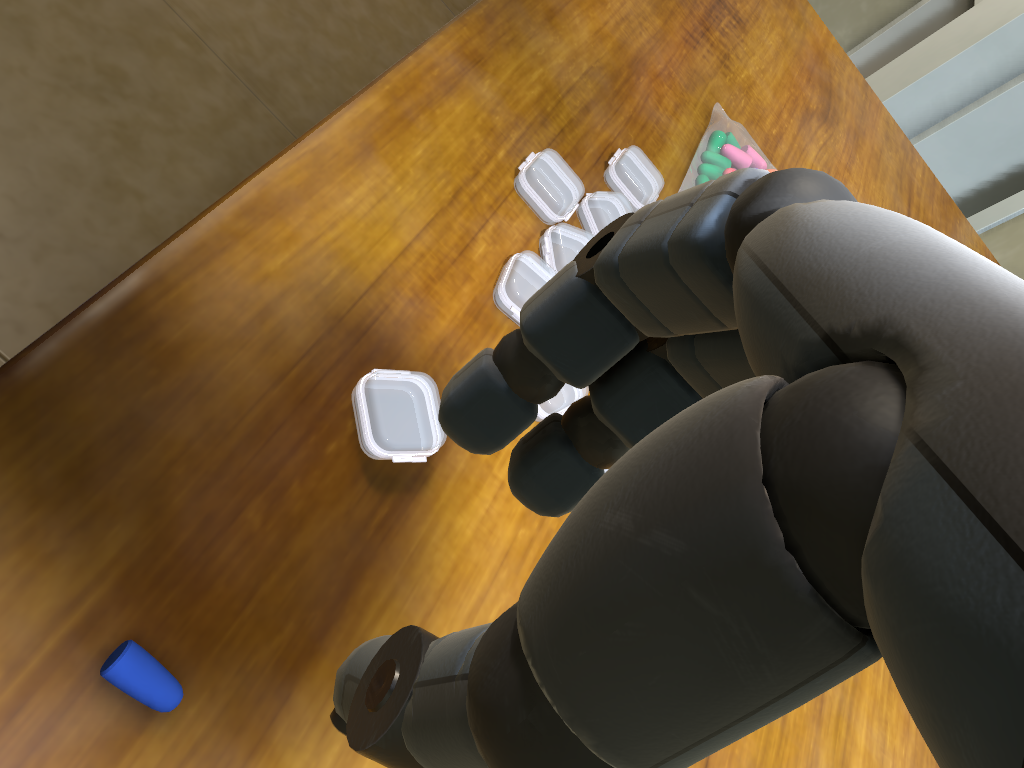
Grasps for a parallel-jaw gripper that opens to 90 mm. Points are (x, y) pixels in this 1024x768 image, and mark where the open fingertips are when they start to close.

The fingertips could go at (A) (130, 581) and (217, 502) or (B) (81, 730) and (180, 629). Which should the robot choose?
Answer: B

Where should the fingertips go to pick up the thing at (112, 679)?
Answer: [[104, 736], [173, 627]]

